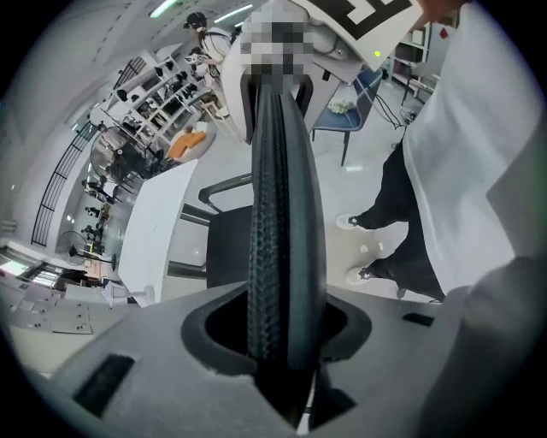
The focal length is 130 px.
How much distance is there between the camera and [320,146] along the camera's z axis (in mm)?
1264

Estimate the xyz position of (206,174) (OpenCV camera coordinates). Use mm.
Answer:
(-969, -644, 1703)

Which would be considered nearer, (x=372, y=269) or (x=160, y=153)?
(x=372, y=269)

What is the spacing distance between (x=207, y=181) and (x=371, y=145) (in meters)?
2.058

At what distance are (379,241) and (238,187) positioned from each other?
4.719 feet

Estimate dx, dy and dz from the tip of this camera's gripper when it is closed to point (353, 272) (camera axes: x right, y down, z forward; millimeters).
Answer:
(555, 327, 672)

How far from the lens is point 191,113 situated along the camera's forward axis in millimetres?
2949

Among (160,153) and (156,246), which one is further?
(160,153)

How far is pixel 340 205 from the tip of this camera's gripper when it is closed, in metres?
1.070

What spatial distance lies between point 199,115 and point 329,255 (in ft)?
13.635

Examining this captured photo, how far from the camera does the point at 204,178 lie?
1683 millimetres

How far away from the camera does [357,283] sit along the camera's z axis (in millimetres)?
763

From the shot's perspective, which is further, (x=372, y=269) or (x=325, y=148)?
(x=325, y=148)

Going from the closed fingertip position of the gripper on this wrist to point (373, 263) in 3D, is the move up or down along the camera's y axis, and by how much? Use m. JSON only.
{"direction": "down", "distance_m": 0.257}

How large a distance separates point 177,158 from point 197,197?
0.948 metres

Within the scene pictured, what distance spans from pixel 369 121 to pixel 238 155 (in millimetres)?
1795

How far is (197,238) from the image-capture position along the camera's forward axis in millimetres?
1306

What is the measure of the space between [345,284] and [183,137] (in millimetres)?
3087

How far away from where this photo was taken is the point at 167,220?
433 mm

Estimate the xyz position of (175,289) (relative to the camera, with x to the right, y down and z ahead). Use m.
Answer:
(-1.168, 0.856, 1.214)

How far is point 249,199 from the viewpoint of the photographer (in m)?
1.306

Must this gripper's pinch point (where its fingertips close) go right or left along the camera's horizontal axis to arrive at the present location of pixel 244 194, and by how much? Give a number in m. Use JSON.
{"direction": "left", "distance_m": 0.319}

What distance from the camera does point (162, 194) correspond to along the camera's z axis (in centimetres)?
51.9

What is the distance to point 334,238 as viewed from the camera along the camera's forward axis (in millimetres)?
941

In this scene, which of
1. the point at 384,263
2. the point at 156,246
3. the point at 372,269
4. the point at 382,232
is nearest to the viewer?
the point at 156,246

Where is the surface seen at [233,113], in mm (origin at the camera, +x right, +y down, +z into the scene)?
(-39, -105, 105)

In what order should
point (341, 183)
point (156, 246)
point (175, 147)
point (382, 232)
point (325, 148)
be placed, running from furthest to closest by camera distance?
point (175, 147) → point (325, 148) → point (341, 183) → point (382, 232) → point (156, 246)
